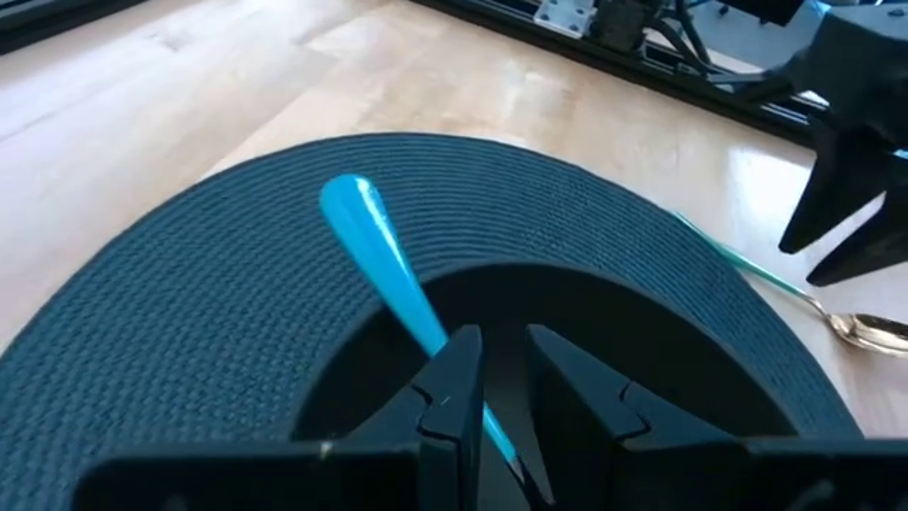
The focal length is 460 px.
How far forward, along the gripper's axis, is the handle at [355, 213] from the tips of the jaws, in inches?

1.1 inches.

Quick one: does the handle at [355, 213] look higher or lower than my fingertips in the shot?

Higher.

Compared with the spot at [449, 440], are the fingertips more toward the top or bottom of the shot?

Top.

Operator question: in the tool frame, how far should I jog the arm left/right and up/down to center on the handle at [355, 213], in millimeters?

Left: 38 millimeters, up: 24 millimeters.

